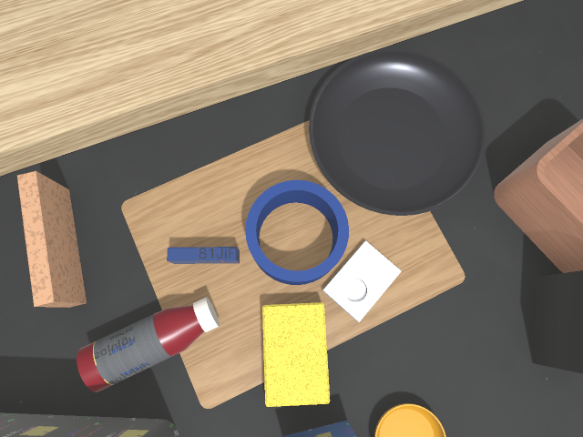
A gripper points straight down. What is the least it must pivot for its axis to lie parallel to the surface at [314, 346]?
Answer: 90 deg
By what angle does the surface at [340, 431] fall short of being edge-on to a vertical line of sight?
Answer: 0 deg
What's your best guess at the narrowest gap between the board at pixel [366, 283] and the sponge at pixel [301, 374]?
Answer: 11 millimeters
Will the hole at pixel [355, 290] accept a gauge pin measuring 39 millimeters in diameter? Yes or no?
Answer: No
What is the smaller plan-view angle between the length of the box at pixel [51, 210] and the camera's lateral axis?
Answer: 76 deg
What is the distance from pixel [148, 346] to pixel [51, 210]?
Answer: 156 millimeters
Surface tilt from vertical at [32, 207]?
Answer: 90 deg
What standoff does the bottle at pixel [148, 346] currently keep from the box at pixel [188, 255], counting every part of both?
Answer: 34 millimeters
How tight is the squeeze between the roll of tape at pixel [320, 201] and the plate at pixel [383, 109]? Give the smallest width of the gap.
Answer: 13 millimeters
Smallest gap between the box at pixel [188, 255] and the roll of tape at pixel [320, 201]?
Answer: 11 millimeters
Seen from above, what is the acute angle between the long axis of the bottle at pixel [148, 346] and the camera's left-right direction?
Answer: 25 deg
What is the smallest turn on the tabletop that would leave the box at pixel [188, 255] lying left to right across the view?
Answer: 1 deg
